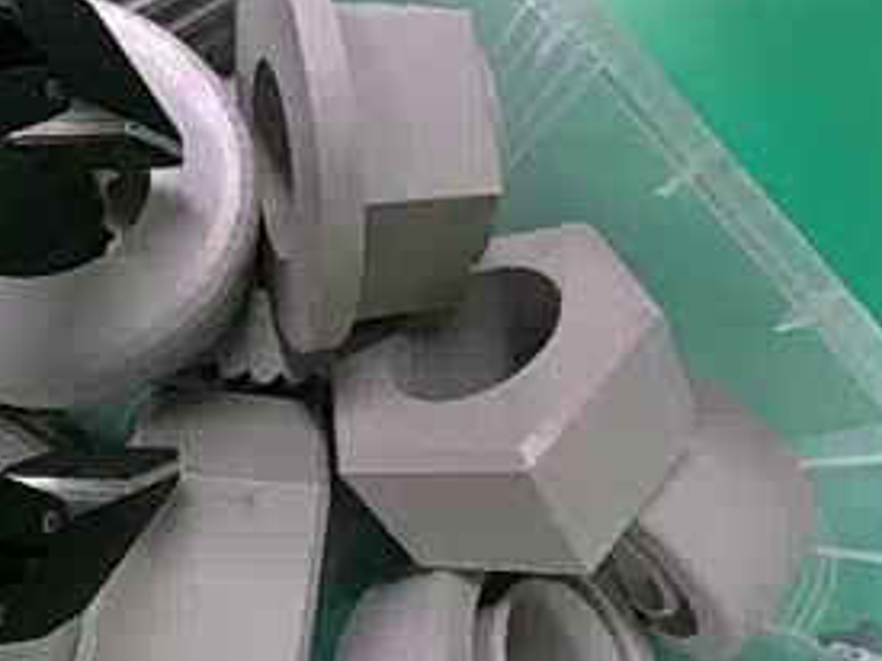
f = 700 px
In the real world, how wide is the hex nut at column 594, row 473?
Around 8.8 cm across.
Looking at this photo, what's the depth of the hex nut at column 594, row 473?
Around 15.8 cm.
